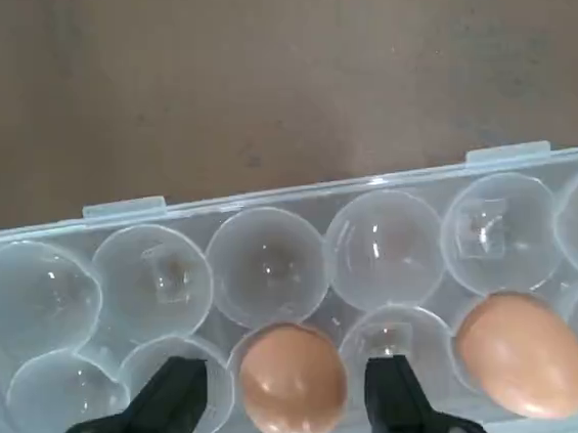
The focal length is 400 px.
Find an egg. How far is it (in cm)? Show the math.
Pixel: (517, 346)
Edges: (490, 396), (564, 321)
Apparent size = √((564 − 490)² + (396 − 321)²) = 105 px
Real size ≈ 4.1 cm
Distance = focal length × real size / apparent size = 400 × 4.1 / 105 = 15.6 cm
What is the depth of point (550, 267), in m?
0.164
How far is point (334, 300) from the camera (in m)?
0.164
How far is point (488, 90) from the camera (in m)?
0.174
